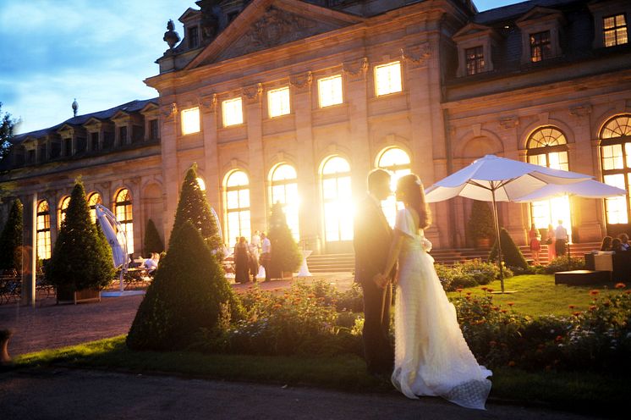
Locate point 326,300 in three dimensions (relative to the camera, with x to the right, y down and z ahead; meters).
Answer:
(0.24, 2.01, 12.67)

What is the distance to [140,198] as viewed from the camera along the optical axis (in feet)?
122

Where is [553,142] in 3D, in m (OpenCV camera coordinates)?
(10.42, -2.94, 24.88)

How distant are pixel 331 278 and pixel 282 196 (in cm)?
1032

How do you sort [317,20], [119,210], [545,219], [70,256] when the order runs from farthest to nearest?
[119,210], [317,20], [545,219], [70,256]

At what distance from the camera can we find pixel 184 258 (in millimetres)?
9547

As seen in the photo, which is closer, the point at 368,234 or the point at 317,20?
the point at 368,234

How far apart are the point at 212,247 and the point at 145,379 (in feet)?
50.7

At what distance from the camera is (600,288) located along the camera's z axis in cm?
1395

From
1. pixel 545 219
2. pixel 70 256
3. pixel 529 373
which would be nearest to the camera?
pixel 529 373

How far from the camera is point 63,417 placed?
5.76 metres

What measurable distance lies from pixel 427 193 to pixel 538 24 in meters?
14.3

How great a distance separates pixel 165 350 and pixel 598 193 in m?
13.9

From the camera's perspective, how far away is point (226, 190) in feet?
109

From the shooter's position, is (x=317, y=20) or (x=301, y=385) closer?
(x=301, y=385)

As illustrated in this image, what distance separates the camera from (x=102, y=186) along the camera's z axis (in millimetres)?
39312

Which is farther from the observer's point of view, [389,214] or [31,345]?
[389,214]

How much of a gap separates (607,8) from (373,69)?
10461mm

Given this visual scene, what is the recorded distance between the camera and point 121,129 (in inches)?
1576

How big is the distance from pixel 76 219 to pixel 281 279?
315 inches

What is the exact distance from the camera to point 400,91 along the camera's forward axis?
27.3 m

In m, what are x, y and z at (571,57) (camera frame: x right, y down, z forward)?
(10.94, -6.53, 24.31)

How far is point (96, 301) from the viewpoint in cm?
1919
